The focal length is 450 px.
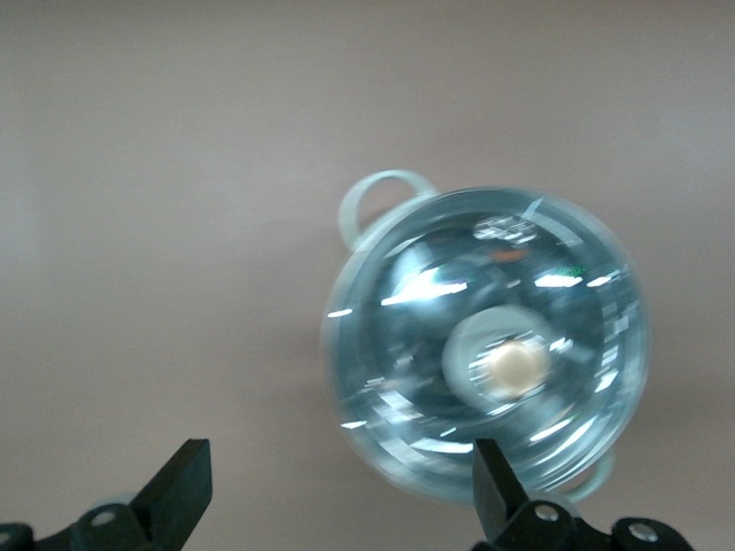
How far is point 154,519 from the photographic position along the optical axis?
0.113 metres

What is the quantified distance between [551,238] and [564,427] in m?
0.160

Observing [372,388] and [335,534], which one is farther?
[335,534]

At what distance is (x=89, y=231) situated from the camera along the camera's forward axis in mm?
443

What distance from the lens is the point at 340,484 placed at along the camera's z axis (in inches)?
18.70

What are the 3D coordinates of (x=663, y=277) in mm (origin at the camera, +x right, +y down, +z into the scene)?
(311, -3, 470)

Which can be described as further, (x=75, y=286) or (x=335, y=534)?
(x=335, y=534)

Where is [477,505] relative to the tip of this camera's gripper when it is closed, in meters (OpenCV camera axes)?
(0.045, 0.012, -0.019)

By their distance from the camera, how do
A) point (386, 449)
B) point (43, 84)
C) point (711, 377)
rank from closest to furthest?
1. point (386, 449)
2. point (43, 84)
3. point (711, 377)

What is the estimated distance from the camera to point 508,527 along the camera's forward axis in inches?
4.00

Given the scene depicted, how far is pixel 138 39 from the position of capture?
16.92 inches

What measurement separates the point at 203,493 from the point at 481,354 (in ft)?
0.631

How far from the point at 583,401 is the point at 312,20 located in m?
0.435

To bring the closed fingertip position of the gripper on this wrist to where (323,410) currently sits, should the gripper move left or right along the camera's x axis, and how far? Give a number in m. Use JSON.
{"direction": "left", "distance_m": 0.040}

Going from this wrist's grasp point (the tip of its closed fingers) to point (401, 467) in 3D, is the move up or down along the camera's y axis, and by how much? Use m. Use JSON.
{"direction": "down", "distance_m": 0.082}

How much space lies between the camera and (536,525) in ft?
0.326

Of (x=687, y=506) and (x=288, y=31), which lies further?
(x=687, y=506)

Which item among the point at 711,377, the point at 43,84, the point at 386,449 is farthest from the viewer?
the point at 711,377

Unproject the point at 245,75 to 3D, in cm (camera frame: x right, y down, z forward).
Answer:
(-12.4, -20.3, 43.7)

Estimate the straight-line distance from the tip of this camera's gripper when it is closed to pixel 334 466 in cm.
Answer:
33.9

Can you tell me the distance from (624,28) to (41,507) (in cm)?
77.8

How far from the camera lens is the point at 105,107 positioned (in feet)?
1.424

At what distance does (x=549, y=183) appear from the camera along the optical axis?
457 millimetres

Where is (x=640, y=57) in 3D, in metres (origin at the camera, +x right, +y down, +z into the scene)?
(0.274, -0.226, 0.448)

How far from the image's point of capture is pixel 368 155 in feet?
1.470

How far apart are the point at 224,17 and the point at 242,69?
5.2 centimetres

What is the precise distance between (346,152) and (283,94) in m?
0.084
